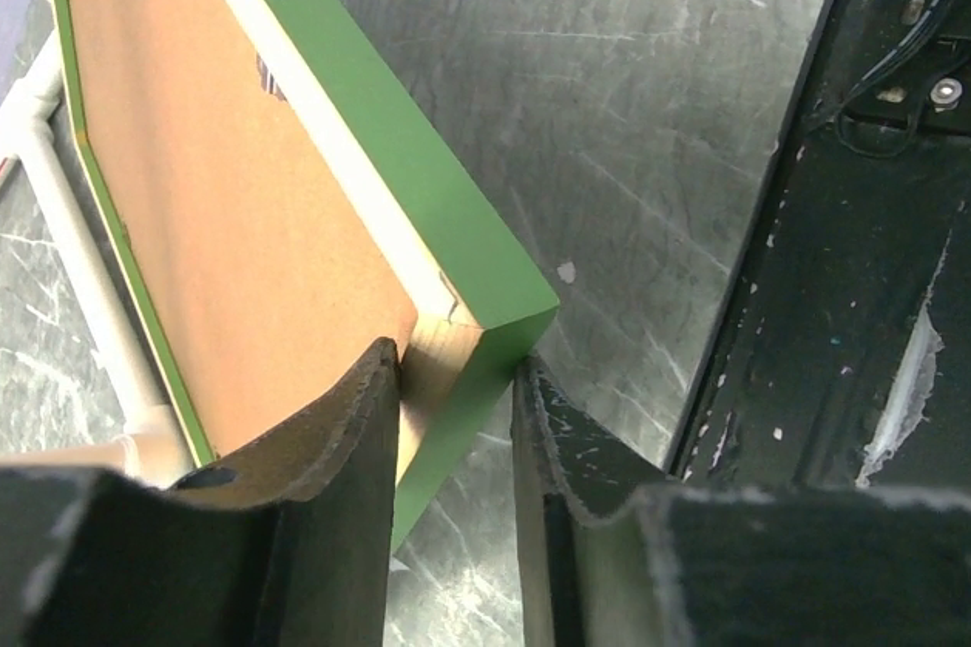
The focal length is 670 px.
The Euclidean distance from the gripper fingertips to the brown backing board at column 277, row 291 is 10.8 cm.
